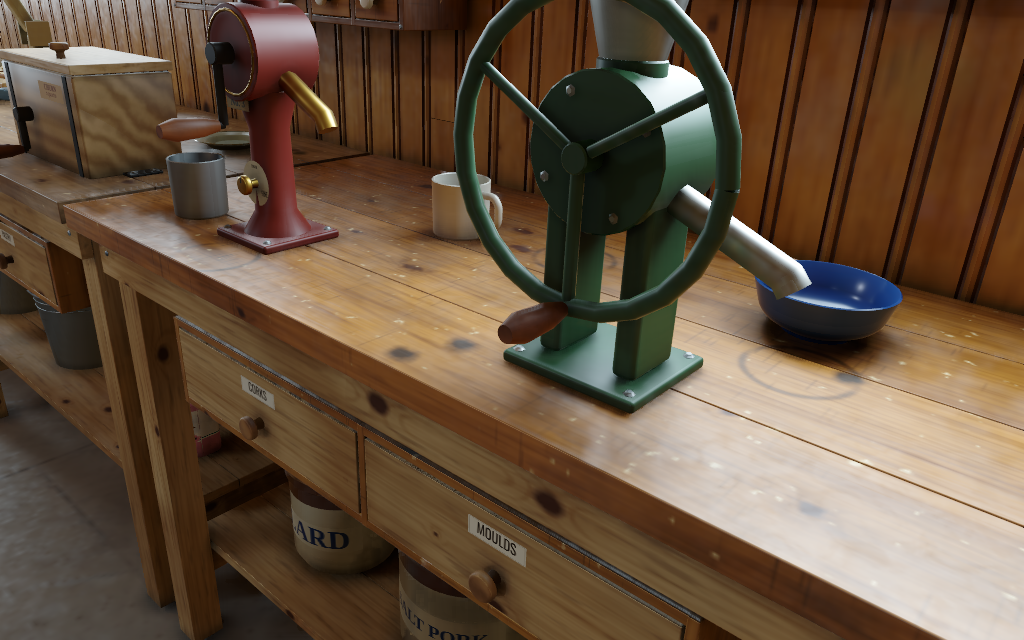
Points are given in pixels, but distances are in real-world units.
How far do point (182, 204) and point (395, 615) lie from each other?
756 mm

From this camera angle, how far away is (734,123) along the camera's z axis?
51.9cm

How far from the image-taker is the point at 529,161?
1.34 meters

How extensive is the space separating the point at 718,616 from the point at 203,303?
753 millimetres

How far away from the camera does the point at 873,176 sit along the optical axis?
976mm

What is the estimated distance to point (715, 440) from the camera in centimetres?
62.6

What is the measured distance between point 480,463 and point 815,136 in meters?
0.64

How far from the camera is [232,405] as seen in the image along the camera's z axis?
3.410 feet

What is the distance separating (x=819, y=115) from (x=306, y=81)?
0.67 meters

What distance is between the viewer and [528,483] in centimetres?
68.5

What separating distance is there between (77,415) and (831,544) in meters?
1.84

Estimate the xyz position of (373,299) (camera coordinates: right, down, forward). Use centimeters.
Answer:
(-15.8, -2.3, 87.3)

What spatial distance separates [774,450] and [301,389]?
0.55 m

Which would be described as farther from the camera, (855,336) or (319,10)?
(319,10)

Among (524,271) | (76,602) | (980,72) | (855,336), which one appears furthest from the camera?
(76,602)

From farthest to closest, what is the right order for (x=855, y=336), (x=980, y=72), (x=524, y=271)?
(x=980, y=72), (x=855, y=336), (x=524, y=271)

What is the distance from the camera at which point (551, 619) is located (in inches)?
28.18

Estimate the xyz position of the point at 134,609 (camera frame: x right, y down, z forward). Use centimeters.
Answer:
(-78.2, 60.0, 158.2)

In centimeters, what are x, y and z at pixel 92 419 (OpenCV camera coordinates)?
(-100.8, 23.9, 183.4)

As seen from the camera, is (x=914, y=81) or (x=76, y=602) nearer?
(x=914, y=81)

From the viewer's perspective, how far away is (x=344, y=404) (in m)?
0.85

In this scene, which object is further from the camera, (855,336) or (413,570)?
(413,570)

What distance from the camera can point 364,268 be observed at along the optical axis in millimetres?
967
